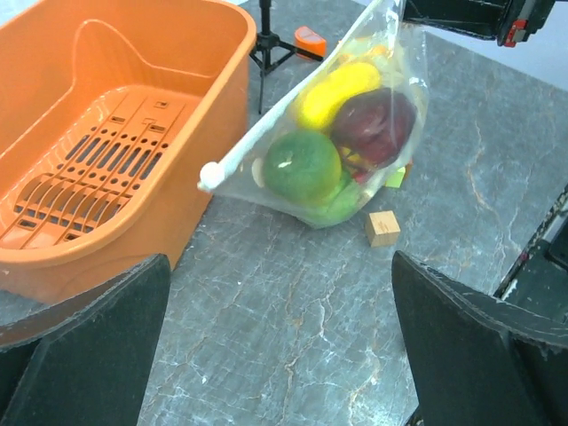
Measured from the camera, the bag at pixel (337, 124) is 336 mm away.
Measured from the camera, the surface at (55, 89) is 501 mm away.
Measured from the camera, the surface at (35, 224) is 440 mm away.
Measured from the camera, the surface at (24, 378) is 65 mm away.
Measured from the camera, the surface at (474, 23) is 283 mm away.
